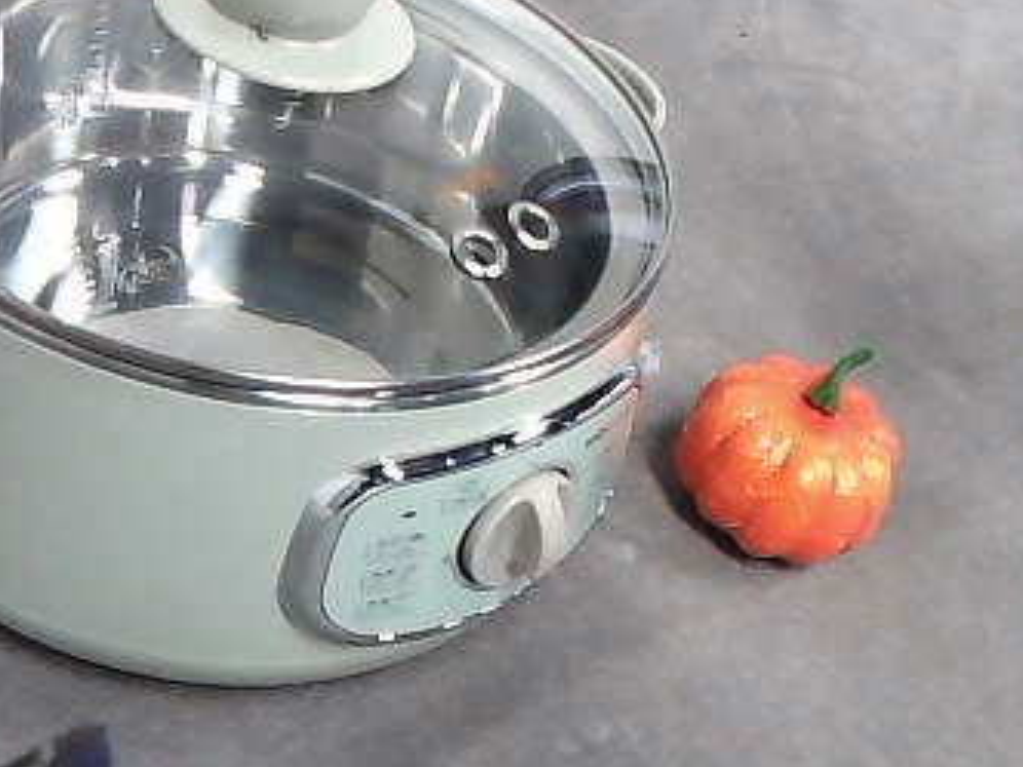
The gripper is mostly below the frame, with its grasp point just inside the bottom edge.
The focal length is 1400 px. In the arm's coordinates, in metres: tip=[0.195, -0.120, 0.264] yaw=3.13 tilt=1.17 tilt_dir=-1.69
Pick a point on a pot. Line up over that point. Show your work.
Pot: at (130, 509)
Where the gripper would land: below the image
Error right in the image ~ -0.076 m
Error up in the image ~ 0.174 m
Image right, in the arm's axes = (cos(yaw), sin(yaw)) = (cos(3.13), sin(3.13)) = (-1.000, 0.012)
Image up, in the arm's axes = (-sin(yaw), cos(yaw)) = (-0.012, -1.000)
Move = error right * image right + error up * image up = -0.076 * (-1.000, 0.012) + 0.174 * (-0.012, -1.000) = (0.074, -0.175) m
Goal = tip + move = (0.195, -0.120) + (0.074, -0.175) = (0.269, -0.295) m
Length of the move = sqrt(0.074**2 + (-0.175)**2) = 0.190 m
Lined up before the move (within 0.02 m)? 0.190 >= 0.02, so no
